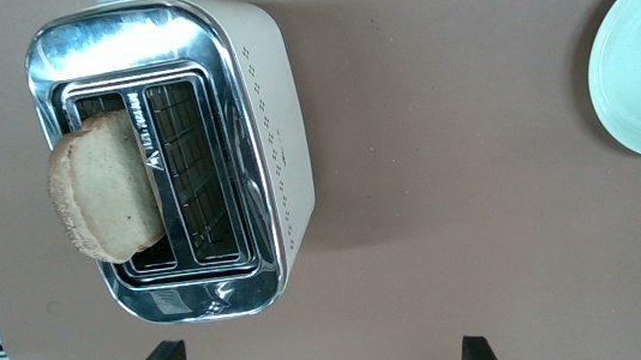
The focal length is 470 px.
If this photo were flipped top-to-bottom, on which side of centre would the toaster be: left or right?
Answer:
left
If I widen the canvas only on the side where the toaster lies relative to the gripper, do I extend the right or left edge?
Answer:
left
